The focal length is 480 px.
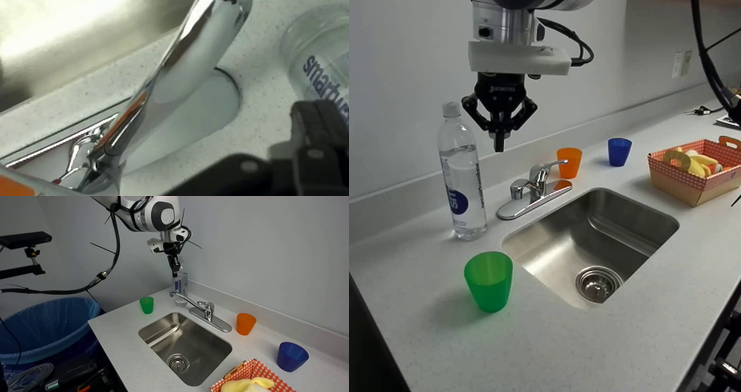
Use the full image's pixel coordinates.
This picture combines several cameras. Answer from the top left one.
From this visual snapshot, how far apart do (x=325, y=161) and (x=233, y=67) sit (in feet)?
0.918

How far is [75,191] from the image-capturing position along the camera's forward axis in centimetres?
32.0

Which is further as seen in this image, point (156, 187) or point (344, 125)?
point (156, 187)

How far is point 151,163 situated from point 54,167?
0.083 meters

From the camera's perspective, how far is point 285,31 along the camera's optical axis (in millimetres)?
378

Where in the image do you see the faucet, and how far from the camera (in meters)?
[189, 57], 0.242 meters

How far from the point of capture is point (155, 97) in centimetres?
28.4

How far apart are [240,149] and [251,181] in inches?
12.80

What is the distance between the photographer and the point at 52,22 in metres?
0.539

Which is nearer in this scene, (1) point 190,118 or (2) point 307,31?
(2) point 307,31

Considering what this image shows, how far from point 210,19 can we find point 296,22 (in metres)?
0.172

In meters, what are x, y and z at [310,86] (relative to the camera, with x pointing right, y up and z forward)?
(0.093, 0.008, 0.320)

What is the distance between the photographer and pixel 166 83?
26.5 cm

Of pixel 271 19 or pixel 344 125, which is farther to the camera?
pixel 271 19

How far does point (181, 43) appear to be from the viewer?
24.2cm

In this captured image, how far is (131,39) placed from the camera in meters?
0.517

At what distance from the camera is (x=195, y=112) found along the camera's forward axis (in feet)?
1.348

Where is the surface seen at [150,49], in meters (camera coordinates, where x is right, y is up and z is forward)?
(-0.019, 0.040, 0.390)
